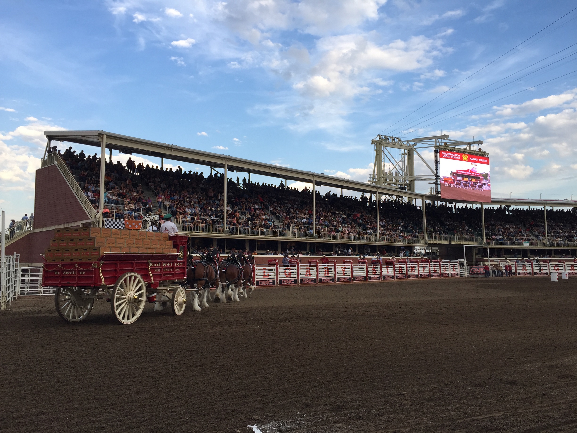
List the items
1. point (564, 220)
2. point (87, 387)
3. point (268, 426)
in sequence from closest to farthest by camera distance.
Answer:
1. point (268, 426)
2. point (87, 387)
3. point (564, 220)

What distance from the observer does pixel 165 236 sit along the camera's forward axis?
10055 mm

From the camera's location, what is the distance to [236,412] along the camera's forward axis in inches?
168

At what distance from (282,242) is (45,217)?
1512cm

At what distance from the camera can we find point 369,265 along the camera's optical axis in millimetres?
28609

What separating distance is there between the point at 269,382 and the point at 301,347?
1.93 meters

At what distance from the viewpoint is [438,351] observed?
6.92 m

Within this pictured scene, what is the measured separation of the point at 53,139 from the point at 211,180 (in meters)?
9.87

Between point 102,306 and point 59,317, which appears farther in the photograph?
point 102,306

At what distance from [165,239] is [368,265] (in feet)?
67.1

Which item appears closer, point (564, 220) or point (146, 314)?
point (146, 314)

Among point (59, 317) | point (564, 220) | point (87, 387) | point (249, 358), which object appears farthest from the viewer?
point (564, 220)

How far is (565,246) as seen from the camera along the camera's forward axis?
46.4 m

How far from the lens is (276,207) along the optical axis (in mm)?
32469

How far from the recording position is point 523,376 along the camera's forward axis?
5582 millimetres

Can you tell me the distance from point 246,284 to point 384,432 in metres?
12.4

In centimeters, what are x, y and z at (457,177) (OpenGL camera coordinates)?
(1724, 399, -4419)

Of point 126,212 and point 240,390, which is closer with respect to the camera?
point 240,390

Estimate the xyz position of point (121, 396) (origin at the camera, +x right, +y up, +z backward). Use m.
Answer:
(-1.78, -1.91, -4.60)

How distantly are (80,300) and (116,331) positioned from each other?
1921mm

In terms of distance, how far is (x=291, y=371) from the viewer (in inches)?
224

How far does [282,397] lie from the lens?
4.68 meters

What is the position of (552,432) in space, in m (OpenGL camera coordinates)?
(2.37, -1.94, -3.88)
